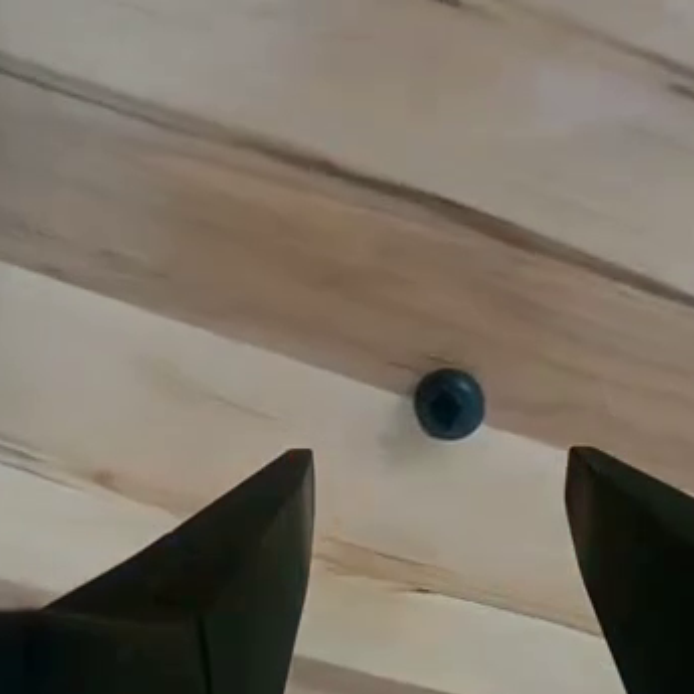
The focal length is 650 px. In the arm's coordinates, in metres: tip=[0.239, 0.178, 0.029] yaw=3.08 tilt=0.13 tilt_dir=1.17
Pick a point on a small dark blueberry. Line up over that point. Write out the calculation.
Small dark blueberry: pixel (449, 403)
Spot straight below the gripper: (442, 369)
Error right in the picture ≈ 0.002 m
Error up in the picture ≈ -0.007 m
Picture right, in the arm's axes = (cos(yaw), sin(yaw)) = (cos(3.08), sin(3.08)) = (-0.998, 0.062)
Picture up, in the arm's axes = (-sin(yaw), cos(yaw)) = (-0.062, -0.998)
Move = error right × picture right + error up × picture up = 0.002 × (-0.998, 0.062) + (-0.007) × (-0.062, -0.998) = (-0.002, 0.007) m
Target = tip + move = (0.239, 0.178) + (-0.002, 0.007) = (0.237, 0.185) m
Distance to move = √((-0.002)² + 0.007²) = 0.007 m
Lined up to begin with (within 0.02 m)? 0.007 < 0.02, so yes
